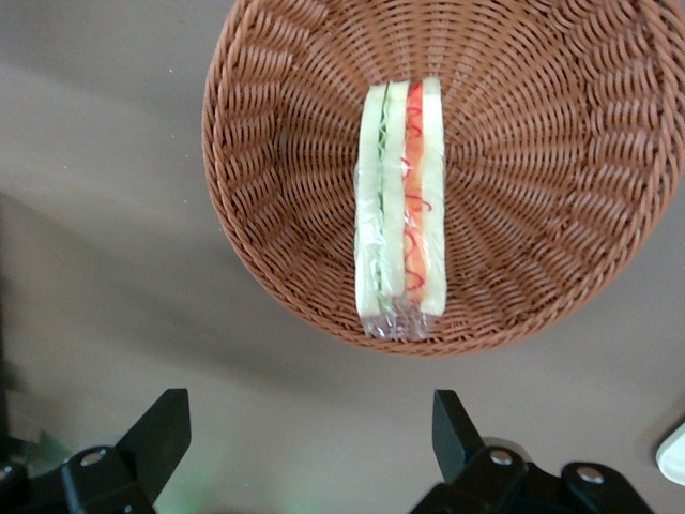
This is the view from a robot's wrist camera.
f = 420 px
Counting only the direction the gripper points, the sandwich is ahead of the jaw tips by 8.2 cm.
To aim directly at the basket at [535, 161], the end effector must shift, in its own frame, up.
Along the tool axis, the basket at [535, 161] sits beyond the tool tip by 14.3 cm.
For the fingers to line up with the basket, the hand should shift 14.6 cm right.
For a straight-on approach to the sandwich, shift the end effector 4.4 cm right and 6.7 cm up.
